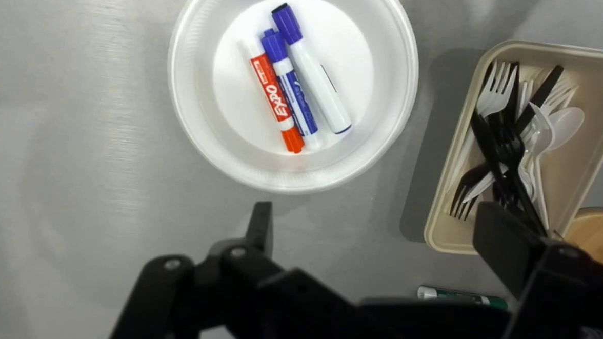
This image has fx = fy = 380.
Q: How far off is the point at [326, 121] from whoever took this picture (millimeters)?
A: 372 mm.
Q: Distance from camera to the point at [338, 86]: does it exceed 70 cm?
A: No.
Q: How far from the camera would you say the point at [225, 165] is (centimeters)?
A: 38.0 cm.
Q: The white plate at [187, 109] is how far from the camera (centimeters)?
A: 35.0 cm.
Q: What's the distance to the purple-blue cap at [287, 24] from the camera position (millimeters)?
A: 325 mm.
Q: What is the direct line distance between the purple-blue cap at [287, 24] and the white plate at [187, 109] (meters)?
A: 0.120 m.
